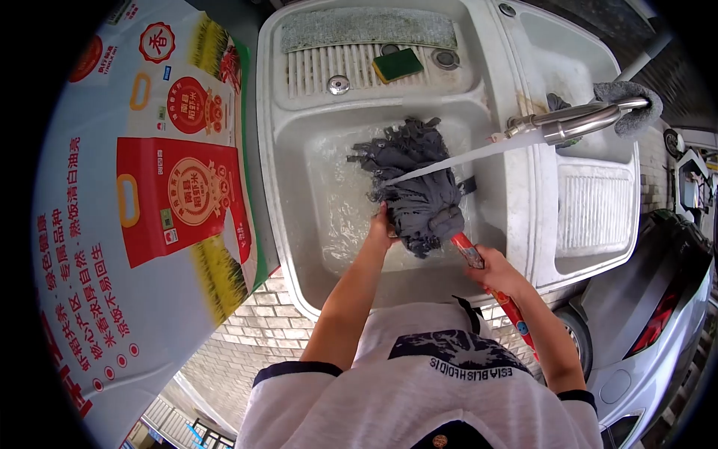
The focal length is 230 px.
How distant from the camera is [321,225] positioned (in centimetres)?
61.6

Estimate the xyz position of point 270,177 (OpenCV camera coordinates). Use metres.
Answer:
(-0.224, -0.120, 0.412)

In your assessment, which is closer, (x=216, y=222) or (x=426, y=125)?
(x=216, y=222)

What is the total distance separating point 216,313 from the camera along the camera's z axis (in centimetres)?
24.2

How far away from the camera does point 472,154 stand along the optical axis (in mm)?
247

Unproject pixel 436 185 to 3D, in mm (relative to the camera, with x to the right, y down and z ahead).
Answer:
(99, -96, 409)

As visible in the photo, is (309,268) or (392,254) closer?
(309,268)

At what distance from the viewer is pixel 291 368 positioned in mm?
217

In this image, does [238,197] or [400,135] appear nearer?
[238,197]

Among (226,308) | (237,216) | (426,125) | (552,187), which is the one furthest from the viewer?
(426,125)

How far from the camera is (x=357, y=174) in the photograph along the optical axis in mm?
590

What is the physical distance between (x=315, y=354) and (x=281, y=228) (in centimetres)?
27.3

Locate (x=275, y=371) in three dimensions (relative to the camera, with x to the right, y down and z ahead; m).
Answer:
(-0.122, 0.153, 0.212)

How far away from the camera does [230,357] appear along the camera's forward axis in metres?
1.46

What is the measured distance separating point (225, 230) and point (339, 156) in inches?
14.61

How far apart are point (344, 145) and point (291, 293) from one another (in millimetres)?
390

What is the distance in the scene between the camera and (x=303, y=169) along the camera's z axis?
531 mm

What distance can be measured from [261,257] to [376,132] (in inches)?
16.33

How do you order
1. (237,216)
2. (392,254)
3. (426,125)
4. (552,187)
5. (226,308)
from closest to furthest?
(226,308)
(237,216)
(552,187)
(426,125)
(392,254)

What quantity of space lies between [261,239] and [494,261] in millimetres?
426

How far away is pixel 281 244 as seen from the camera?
0.45 m

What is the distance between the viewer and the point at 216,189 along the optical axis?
0.27m

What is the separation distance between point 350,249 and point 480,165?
0.41 meters
